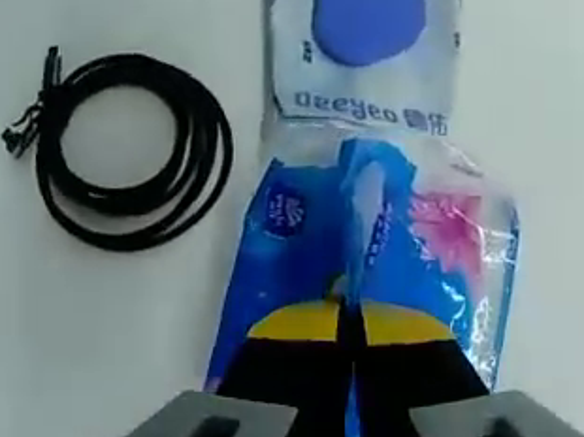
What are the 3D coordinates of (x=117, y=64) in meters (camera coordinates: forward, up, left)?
(0.201, 0.081, 0.103)

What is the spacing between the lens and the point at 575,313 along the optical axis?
0.23m

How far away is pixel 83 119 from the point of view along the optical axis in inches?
8.02

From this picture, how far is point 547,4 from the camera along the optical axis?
0.26 m

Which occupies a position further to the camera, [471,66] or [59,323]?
[471,66]

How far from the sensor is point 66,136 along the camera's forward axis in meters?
0.20

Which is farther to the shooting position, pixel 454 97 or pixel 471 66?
pixel 471 66

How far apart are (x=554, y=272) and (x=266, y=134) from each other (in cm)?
21.0

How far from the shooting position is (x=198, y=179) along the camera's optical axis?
0.666 ft

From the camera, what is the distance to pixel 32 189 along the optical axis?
0.640ft

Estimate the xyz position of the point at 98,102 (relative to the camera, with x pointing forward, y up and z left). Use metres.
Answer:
(0.206, 0.060, 0.115)

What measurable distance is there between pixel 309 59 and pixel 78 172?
148 millimetres

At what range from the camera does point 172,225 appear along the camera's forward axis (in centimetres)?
20.1

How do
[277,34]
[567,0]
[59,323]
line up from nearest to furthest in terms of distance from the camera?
[59,323] → [277,34] → [567,0]

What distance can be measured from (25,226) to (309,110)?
6.93 inches

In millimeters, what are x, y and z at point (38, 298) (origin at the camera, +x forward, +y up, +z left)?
(189, -53, 142)

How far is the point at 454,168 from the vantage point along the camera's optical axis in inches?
8.90

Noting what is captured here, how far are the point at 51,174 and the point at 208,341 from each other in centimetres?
12.0

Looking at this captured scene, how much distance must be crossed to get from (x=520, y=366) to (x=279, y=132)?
212 millimetres

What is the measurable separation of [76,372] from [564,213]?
324mm

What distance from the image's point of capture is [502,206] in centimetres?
22.8

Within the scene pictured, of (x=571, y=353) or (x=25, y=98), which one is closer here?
(x=25, y=98)

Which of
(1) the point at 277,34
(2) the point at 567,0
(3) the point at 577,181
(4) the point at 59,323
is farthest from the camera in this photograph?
(2) the point at 567,0
